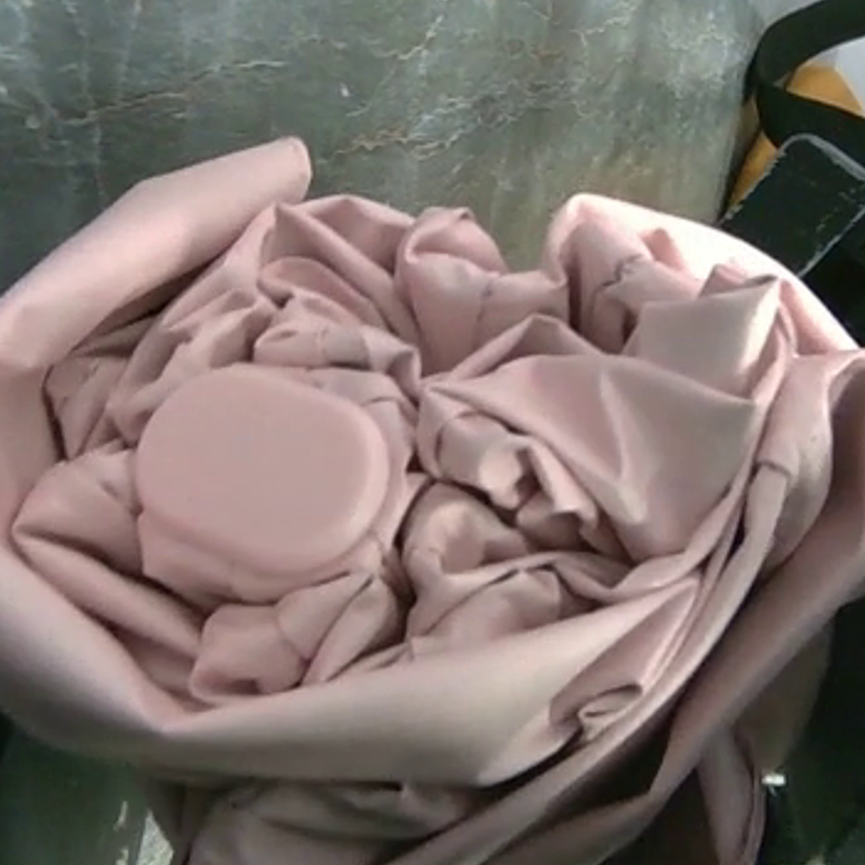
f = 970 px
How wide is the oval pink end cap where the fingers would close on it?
Roughly 20 millimetres
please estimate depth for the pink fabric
Roughly 73 millimetres
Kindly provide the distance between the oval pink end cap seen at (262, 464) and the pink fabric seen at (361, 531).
Roughly 9 millimetres
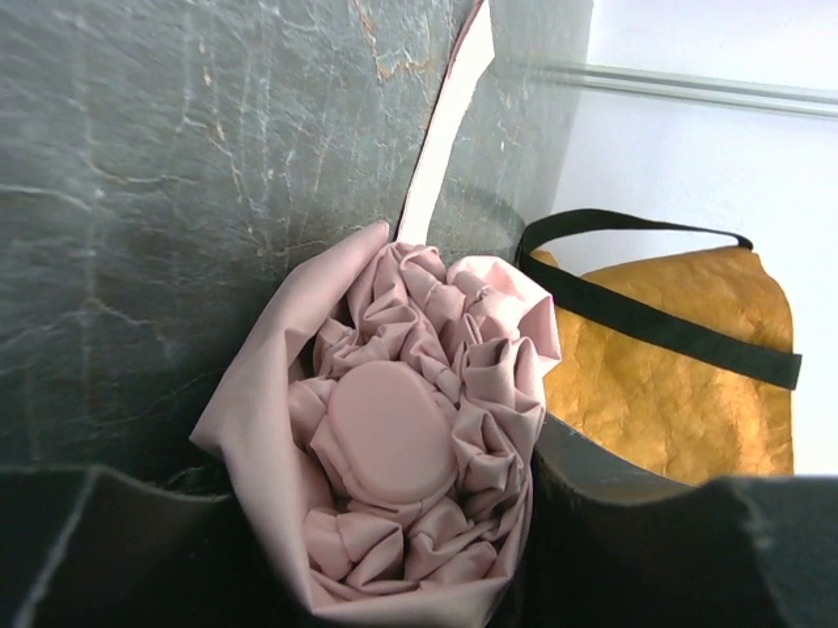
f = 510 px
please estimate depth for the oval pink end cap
Roughly 86 millimetres
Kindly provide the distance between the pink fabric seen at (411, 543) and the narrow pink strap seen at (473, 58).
Roughly 185 millimetres
